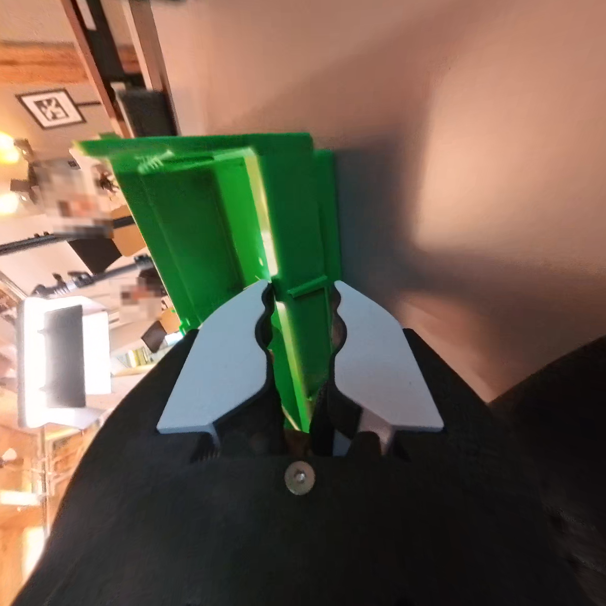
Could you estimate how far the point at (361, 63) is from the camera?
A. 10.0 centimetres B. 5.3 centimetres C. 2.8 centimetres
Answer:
A
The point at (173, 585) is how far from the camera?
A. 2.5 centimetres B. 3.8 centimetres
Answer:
B
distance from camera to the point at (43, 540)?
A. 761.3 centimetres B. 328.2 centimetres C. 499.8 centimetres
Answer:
B
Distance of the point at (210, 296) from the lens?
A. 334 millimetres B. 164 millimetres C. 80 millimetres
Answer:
A
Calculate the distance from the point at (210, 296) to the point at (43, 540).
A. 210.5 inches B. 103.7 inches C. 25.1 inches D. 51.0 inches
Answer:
A
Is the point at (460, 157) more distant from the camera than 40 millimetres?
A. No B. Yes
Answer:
B
